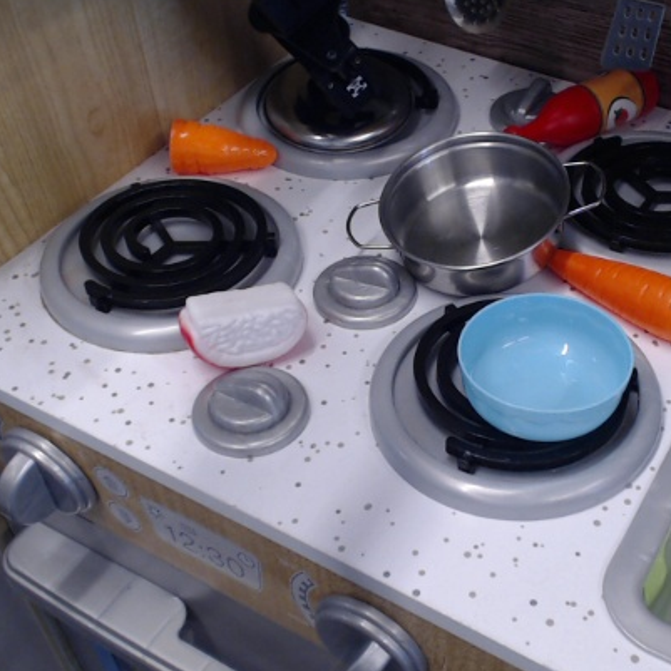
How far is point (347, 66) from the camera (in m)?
0.539
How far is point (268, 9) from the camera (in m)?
0.525
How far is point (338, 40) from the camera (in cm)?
52.6
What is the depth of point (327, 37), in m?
0.529
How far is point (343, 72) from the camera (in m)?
0.542
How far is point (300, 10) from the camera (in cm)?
53.8
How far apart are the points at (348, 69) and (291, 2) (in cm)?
4.4
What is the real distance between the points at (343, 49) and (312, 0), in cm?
3.8
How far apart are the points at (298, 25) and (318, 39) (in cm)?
1.7
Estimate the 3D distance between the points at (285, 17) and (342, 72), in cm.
4.0
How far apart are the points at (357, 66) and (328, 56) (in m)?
0.020
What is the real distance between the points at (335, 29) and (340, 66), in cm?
2.1
